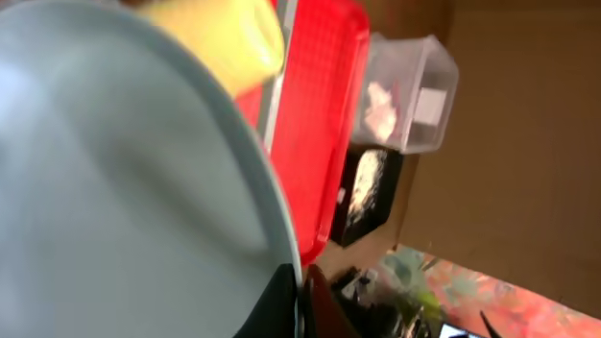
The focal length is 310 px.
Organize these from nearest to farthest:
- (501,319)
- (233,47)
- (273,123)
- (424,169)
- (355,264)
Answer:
1. (233,47)
2. (273,123)
3. (355,264)
4. (424,169)
5. (501,319)

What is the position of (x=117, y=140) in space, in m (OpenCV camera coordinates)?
(-0.072, -0.011, 0.122)

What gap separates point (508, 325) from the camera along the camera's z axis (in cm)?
187.6

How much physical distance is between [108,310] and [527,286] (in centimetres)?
106.5

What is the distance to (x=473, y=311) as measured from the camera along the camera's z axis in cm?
197.5

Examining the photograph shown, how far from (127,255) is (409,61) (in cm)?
46.6

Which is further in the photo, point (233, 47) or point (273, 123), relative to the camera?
point (273, 123)

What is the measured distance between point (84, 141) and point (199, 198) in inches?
2.16

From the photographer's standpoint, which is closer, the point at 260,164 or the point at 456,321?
the point at 260,164

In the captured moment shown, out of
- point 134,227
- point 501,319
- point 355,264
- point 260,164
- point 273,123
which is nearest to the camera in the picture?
point 260,164

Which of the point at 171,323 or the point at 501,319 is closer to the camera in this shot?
the point at 171,323

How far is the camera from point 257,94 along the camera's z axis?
0.218 metres

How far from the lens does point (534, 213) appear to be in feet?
2.787

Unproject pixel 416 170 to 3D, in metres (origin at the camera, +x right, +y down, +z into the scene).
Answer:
(0.378, 0.004, 1.017)

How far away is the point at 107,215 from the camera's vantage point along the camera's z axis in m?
0.128

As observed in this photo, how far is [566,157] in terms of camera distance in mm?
810

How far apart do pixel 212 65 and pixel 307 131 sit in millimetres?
268

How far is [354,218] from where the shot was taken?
0.657 meters

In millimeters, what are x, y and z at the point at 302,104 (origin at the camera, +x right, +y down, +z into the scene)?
(3, -85, 411)

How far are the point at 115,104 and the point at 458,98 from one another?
1.016 m

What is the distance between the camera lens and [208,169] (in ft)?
0.377

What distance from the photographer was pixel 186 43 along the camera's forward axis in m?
0.165

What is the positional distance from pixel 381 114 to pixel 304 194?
0.212 meters
